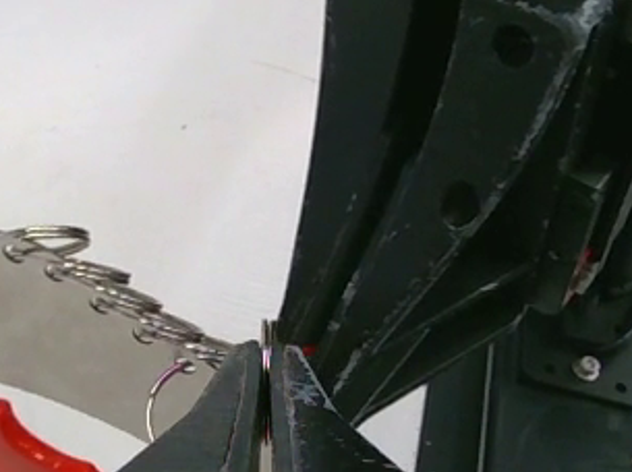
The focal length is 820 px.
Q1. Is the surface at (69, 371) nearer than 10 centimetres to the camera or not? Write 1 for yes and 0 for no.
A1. 0

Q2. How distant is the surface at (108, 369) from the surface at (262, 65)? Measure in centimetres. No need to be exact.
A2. 45 centimetres

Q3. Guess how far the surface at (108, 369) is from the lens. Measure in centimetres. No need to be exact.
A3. 16 centimetres

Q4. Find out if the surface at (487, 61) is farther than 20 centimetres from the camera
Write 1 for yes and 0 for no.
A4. 0

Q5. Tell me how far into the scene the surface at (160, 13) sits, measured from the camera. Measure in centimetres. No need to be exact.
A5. 61 centimetres

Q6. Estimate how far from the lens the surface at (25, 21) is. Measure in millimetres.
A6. 577 millimetres

